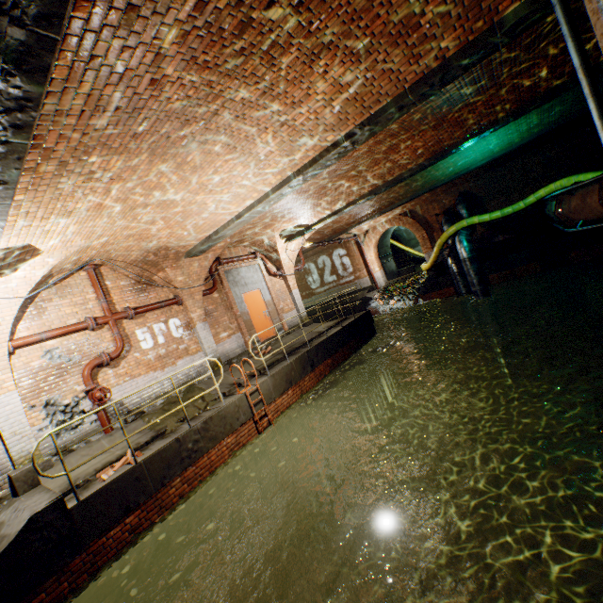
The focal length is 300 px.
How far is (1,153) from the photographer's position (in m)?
2.92

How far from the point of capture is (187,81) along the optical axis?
349cm

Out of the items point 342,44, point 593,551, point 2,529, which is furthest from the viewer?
point 593,551

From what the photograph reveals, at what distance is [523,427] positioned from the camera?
35.2ft

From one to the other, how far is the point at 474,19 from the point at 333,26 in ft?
6.55

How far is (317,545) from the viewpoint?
8.20 meters

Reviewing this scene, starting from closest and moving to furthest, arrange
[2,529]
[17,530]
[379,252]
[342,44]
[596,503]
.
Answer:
[342,44]
[17,530]
[2,529]
[596,503]
[379,252]

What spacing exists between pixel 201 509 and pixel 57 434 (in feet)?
12.2

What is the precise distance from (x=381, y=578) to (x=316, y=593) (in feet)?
5.19

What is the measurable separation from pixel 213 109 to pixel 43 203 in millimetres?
2835

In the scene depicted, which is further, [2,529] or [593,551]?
[593,551]

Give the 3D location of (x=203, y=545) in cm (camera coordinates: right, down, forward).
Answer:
(-212, 524, 649)

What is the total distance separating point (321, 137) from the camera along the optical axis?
5.54 m

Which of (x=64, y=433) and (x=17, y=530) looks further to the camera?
(x=64, y=433)

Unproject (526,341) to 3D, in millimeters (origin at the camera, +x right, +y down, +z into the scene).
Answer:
(11442, 2039, 15352)

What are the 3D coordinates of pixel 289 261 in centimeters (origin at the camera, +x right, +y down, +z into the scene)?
(-56, -189, 1424)

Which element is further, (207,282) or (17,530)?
(207,282)

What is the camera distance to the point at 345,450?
425 inches

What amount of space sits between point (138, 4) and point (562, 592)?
10686 mm

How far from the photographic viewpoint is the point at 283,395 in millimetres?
9328

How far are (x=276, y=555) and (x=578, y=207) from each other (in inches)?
458

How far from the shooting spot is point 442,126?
7.88 meters

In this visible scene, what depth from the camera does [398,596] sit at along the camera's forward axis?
6.80 meters
